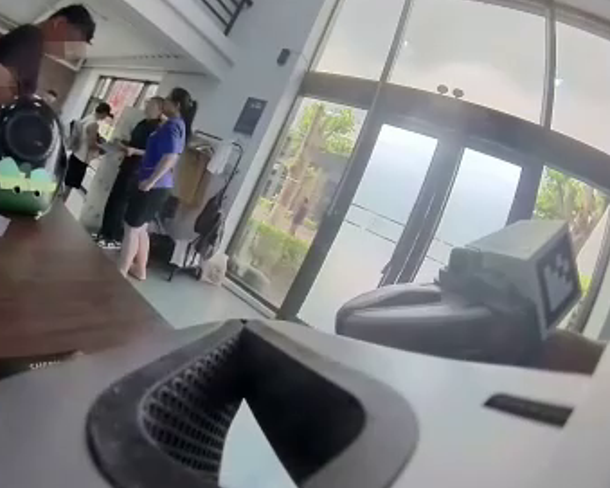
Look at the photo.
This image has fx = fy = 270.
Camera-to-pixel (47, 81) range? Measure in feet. approximately 11.2 feet
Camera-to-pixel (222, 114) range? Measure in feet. approximately 9.9 feet
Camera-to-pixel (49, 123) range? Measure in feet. approximately 2.0 feet
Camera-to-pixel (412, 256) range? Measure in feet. approximately 8.5 feet
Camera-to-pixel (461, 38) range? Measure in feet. approximately 7.9 feet
